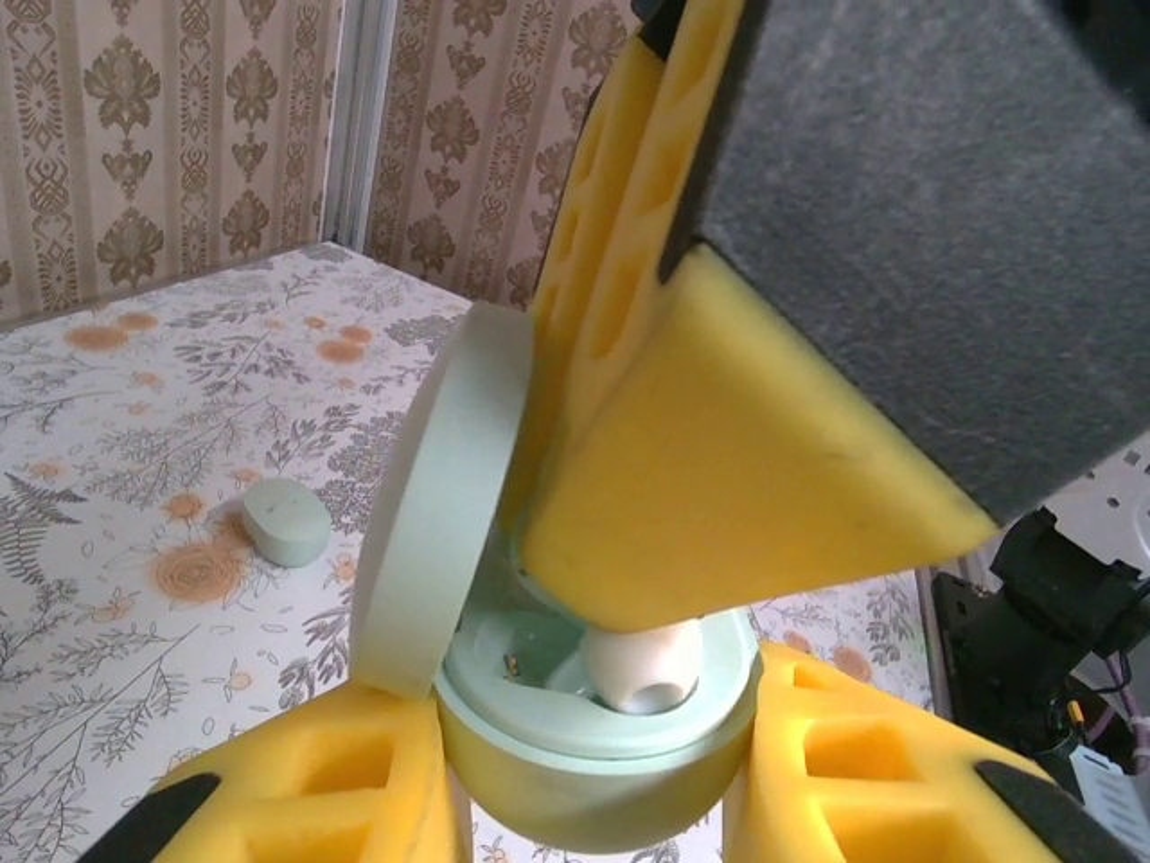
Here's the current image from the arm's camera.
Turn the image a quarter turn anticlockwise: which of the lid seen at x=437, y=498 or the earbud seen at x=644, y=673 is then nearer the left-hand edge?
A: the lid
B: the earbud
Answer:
A
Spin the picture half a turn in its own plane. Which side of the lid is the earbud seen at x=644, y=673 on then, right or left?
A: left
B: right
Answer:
A
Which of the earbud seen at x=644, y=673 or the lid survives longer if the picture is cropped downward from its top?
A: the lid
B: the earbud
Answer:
B
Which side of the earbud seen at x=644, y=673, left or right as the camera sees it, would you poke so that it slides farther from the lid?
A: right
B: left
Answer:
B
